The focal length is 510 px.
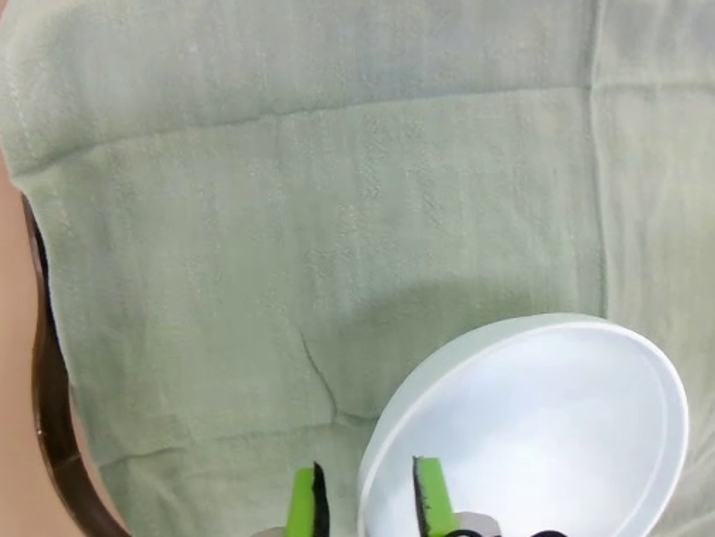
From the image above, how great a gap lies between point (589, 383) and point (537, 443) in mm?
28

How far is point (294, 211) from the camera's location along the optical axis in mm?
168

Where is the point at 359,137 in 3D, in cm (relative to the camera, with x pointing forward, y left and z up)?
(16.7, -0.1, 4.3)

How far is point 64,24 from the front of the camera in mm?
139

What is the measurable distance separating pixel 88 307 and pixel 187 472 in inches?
2.83

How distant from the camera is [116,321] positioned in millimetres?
161

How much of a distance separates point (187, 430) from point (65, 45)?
0.142m

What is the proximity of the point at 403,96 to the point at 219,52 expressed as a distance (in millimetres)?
62

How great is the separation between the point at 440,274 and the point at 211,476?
0.115 m

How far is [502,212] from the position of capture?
183 millimetres

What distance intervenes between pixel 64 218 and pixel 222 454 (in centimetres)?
10.2

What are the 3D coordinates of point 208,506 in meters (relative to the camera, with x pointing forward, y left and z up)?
(0.180, 0.058, -0.092)

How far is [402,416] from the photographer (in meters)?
0.133

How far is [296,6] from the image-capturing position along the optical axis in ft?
0.504

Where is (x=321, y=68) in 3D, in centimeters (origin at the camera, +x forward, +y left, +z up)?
(15.9, 1.2, 6.6)

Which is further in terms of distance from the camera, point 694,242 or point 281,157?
point 694,242

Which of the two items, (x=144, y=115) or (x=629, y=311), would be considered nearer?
(x=144, y=115)

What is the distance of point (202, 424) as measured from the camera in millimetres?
174

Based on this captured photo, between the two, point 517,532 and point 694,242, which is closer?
point 517,532

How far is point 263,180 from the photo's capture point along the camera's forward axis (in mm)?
163

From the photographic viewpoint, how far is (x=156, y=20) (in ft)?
0.472
